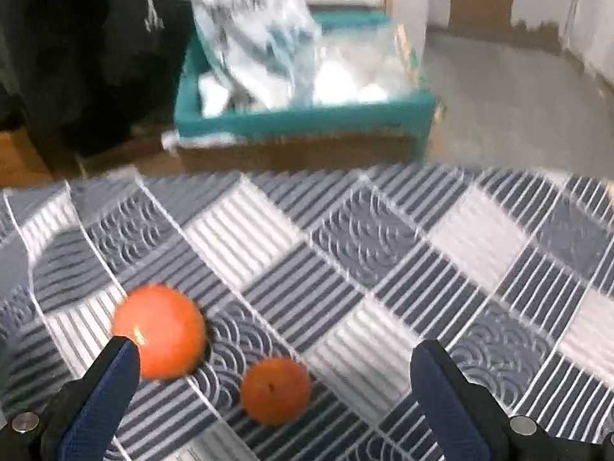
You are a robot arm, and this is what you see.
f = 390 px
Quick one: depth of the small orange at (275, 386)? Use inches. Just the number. 9
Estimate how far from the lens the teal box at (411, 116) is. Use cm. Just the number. 47
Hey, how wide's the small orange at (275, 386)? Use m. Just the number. 0.04
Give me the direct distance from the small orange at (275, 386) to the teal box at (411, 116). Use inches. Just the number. 16
